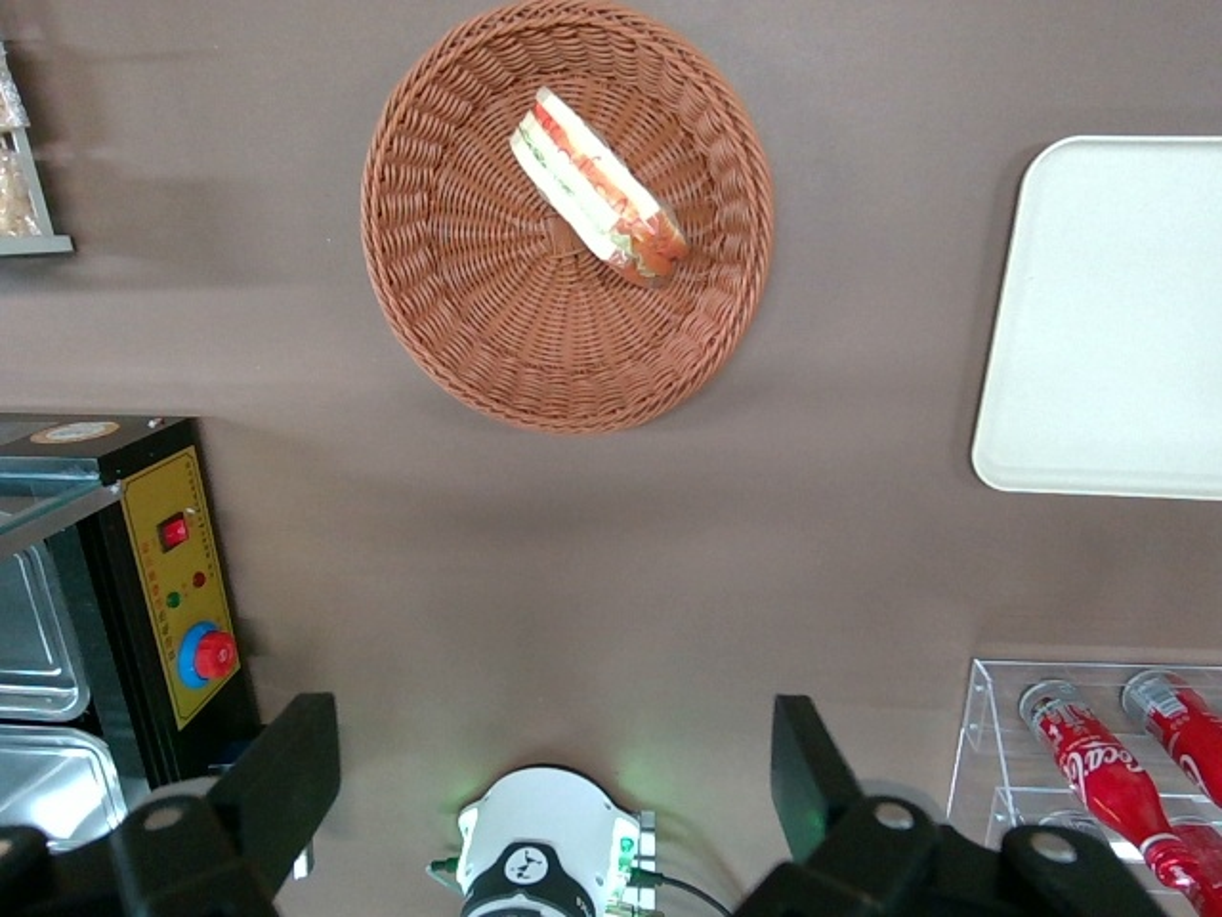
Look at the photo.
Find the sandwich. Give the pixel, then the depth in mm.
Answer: (594, 184), 462 mm
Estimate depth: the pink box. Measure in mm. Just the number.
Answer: pink box not found
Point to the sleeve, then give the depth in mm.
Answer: not visible
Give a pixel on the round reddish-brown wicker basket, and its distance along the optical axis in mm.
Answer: (476, 287), 581 mm
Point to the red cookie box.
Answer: not in the image
